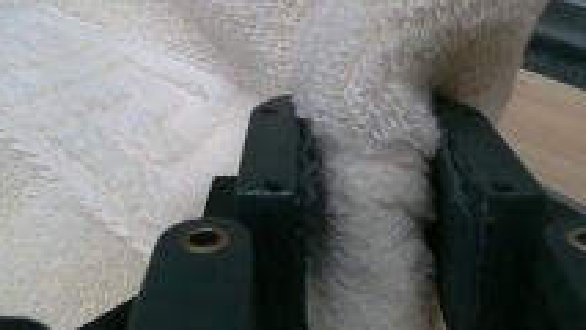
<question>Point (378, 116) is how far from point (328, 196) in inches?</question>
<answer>0.6</answer>
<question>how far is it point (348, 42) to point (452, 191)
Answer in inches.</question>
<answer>1.1</answer>
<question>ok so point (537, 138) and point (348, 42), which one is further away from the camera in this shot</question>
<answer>point (537, 138)</answer>
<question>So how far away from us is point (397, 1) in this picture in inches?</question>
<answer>3.4</answer>
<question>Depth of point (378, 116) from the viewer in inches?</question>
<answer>3.4</answer>
